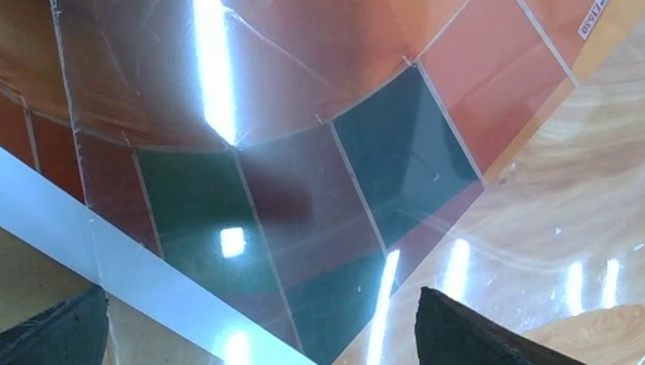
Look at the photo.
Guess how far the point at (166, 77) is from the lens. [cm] 13.3 cm.
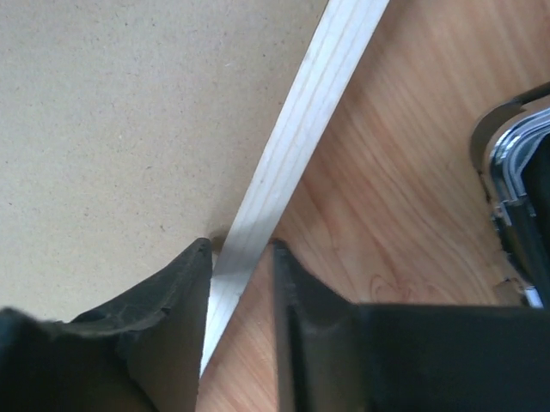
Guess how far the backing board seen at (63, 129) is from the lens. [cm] 14.7 cm.
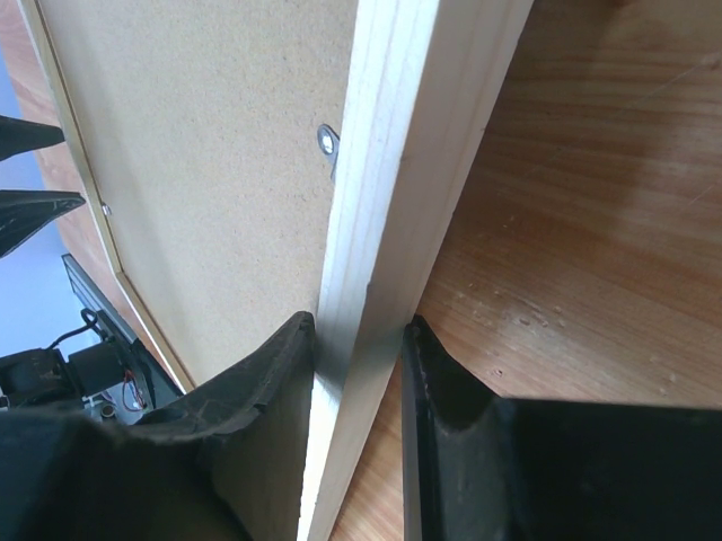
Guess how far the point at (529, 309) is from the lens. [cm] 14.6 cm.
